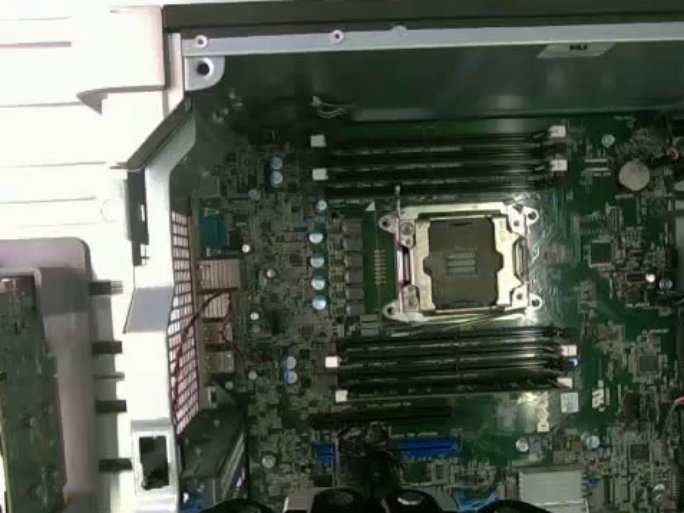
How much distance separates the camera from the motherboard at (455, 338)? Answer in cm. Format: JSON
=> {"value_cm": 35.9}
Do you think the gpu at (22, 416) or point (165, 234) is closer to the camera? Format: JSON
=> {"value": "point (165, 234)"}
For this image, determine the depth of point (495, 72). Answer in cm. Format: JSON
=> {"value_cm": 27.3}
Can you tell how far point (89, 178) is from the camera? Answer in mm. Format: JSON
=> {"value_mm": 374}
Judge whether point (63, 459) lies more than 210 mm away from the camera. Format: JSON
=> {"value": true}
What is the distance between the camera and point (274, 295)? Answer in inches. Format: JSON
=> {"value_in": 14.0}
